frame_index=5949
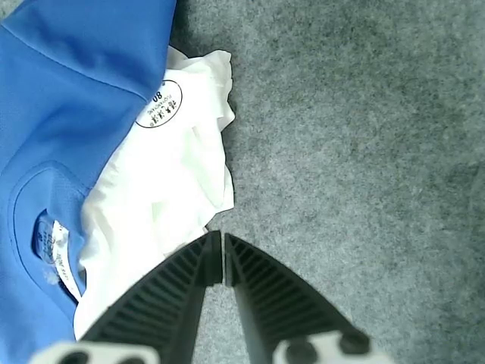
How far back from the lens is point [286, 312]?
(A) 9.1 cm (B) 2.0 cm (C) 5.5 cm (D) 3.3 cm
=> A
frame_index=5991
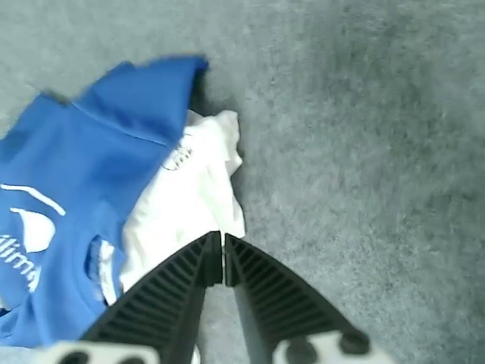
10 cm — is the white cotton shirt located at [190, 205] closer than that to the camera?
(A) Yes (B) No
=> B
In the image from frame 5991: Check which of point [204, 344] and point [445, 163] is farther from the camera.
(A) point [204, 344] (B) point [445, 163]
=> A
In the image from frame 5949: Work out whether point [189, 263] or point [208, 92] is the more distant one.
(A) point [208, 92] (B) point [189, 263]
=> A
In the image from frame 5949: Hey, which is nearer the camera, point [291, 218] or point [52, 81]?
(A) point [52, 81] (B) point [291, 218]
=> A
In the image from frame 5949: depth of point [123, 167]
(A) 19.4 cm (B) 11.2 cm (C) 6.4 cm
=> A
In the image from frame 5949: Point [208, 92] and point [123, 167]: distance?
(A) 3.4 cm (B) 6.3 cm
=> B
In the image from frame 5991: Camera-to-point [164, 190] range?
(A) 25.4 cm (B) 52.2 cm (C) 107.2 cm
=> A
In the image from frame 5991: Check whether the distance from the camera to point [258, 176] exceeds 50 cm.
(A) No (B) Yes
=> A
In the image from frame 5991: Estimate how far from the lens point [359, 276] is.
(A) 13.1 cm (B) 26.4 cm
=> B
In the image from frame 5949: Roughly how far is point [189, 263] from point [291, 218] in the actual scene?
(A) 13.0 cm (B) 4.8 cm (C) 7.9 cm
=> A
